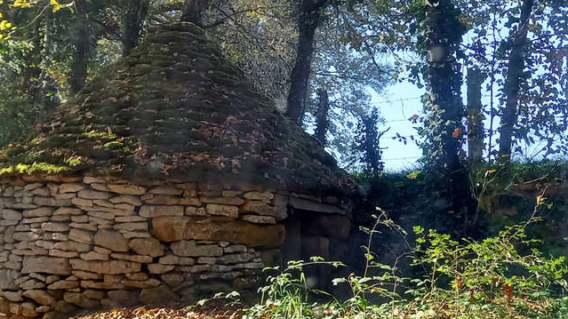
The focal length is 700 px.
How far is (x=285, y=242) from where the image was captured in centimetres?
866

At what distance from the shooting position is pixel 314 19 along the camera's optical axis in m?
12.5

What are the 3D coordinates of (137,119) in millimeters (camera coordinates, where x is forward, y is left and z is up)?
(8476, 1808, 491)

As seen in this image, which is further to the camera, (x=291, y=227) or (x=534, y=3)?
(x=534, y=3)

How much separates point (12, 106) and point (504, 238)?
1106 cm

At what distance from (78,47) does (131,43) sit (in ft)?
3.35

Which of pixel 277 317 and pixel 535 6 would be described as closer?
pixel 277 317

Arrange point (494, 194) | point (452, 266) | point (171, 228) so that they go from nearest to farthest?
point (452, 266), point (171, 228), point (494, 194)

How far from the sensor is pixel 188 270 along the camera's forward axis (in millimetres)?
7701

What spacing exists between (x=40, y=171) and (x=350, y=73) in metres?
15.2

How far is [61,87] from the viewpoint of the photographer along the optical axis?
13.9 m

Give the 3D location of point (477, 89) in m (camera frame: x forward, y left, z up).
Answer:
(11.00, -2.88, 1.07)

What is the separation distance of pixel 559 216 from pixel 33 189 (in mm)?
6282

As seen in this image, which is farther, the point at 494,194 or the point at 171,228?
the point at 494,194

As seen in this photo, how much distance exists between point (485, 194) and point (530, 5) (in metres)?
2.96

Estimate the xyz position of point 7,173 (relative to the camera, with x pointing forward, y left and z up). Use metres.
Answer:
(8.06, 3.30, -0.18)

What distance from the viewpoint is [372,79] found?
24133 mm

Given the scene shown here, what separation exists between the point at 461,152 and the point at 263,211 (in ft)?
10.7

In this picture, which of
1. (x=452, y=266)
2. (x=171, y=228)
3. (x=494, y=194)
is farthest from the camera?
(x=494, y=194)

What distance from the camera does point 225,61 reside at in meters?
9.78

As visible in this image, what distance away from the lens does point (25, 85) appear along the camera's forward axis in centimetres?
1382

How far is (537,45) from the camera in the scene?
10.4 metres

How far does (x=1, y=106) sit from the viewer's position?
1408 centimetres
